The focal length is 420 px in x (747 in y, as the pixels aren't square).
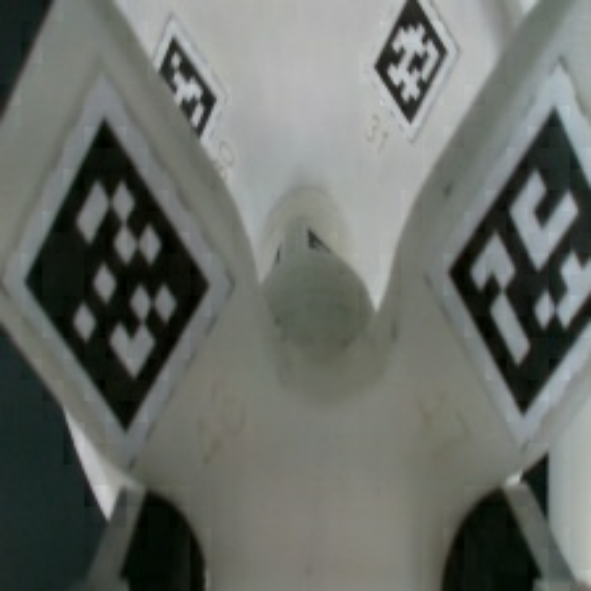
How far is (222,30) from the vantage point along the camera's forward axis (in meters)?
0.16

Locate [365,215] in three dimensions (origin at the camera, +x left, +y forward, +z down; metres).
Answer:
(-0.027, 0.169, -0.017)

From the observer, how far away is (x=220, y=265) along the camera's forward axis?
0.199ft

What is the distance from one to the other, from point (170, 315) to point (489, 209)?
0.05 meters

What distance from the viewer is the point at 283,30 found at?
0.513 feet

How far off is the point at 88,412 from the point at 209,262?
2.4 centimetres

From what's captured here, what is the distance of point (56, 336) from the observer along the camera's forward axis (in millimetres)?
62

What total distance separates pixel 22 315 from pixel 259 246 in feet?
0.36

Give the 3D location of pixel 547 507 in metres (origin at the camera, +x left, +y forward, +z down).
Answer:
(-0.116, 0.196, 0.057)

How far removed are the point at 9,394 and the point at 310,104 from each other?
0.495ft

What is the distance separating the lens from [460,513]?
0.07 m

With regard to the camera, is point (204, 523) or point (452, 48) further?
point (452, 48)

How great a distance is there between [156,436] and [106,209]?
0.071 ft

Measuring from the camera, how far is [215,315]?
62 mm

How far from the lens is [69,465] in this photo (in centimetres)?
19.2

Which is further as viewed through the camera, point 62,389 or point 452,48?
point 452,48

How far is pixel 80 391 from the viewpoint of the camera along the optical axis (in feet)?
0.21

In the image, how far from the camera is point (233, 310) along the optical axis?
2.45 inches

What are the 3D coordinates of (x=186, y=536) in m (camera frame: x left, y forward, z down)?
(0.019, 0.071, 0.023)
